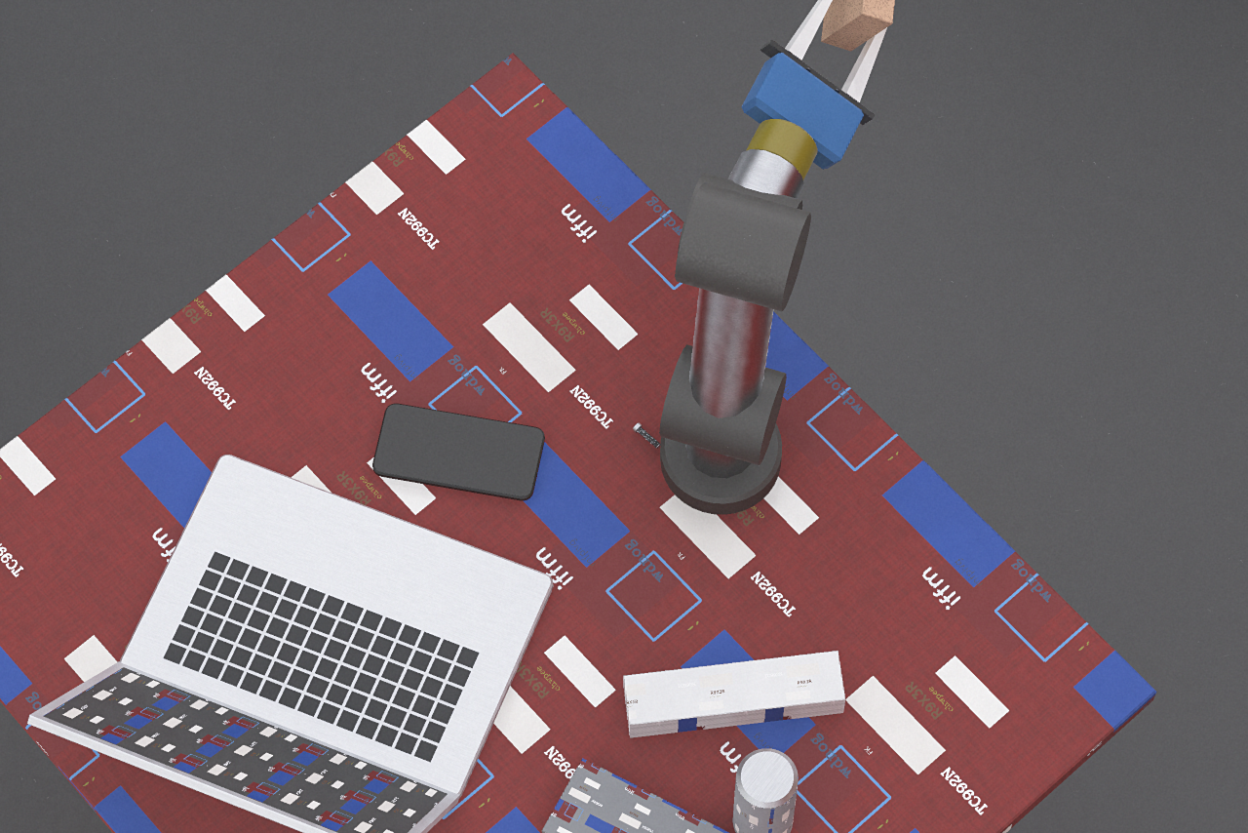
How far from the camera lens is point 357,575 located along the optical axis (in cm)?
302.2

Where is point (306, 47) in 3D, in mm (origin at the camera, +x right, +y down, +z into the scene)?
(-398, -463, 4157)

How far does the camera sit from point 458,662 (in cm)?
298.7

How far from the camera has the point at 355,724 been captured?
296.4 centimetres

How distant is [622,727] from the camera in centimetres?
297.5

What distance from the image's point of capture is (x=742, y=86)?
13.548ft

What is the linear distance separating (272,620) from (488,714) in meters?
0.217

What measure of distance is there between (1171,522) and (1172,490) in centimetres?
4.1

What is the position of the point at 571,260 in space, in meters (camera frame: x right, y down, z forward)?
(-0.050, -0.148, 3.161)

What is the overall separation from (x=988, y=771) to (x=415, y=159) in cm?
81.1

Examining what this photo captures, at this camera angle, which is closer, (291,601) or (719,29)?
(291,601)

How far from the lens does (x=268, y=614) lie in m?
3.008

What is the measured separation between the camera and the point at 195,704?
2.945 meters

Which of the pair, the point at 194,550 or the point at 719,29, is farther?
the point at 719,29

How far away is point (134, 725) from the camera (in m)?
2.847

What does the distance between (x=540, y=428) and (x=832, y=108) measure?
0.401m

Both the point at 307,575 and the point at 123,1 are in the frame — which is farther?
the point at 123,1
